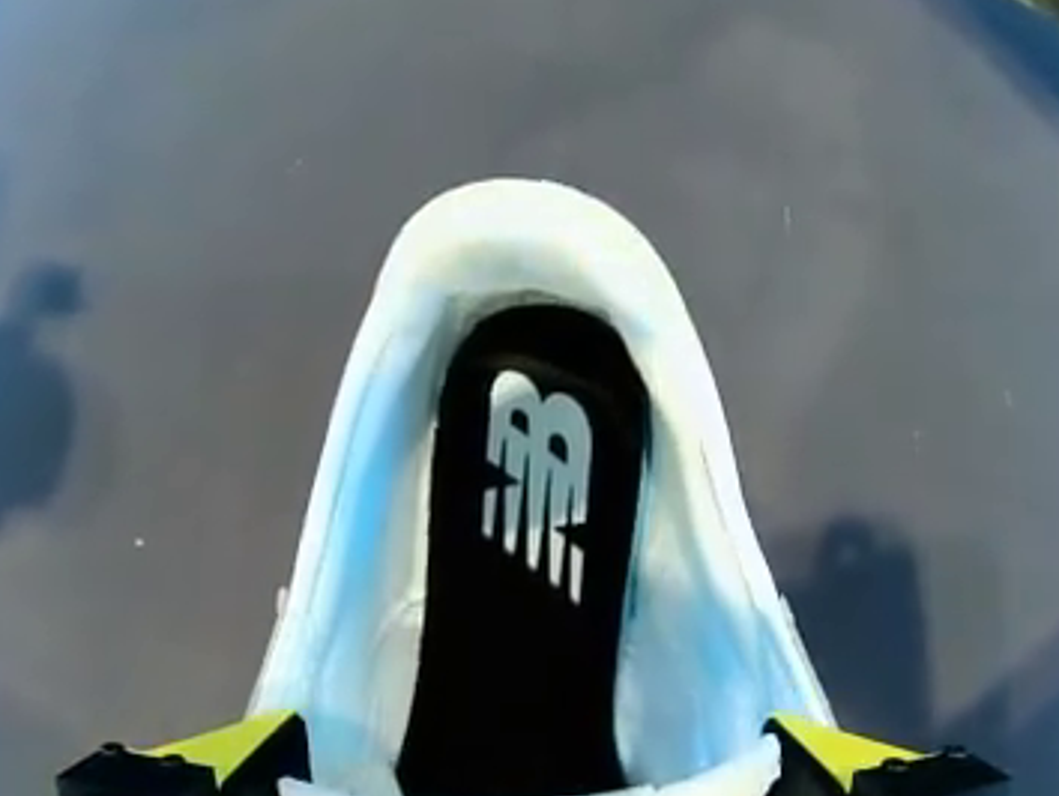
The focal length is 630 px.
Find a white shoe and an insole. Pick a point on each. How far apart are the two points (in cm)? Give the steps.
White shoe: pixel (590, 650), depth ≈ 16.5 cm
Insole: pixel (545, 396), depth ≈ 16.8 cm
Difference in the image plane ≈ 6.9 cm
Depth difference = 16.8 - 16.5 = 0.3 cm
Distance = √(difference in the image plane² + depth difference²) = √(6.9² + 0.3²) = 6.9 cm
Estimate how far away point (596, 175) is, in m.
0.22
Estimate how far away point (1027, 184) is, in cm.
20.9
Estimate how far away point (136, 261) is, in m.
0.23
